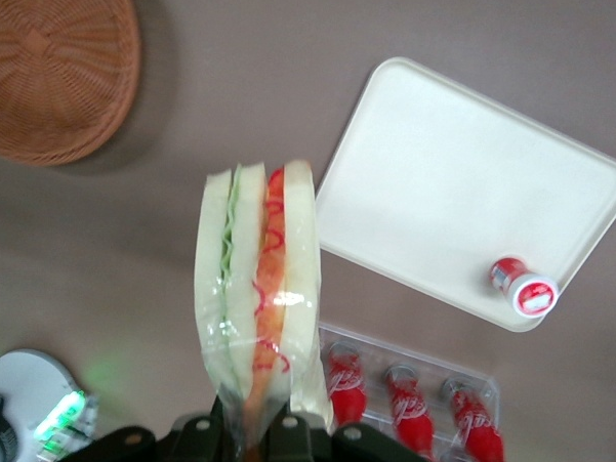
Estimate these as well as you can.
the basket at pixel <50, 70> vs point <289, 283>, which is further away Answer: The basket at pixel <50, 70>
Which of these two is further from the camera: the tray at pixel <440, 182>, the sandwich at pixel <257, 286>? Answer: The tray
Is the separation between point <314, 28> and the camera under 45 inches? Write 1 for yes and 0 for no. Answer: 1
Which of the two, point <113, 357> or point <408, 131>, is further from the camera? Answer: Point <113, 357>
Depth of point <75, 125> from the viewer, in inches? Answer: 21 inches
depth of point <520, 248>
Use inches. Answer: 22 inches
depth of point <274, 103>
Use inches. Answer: 21 inches
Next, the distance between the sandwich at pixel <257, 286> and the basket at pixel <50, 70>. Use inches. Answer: 21 inches
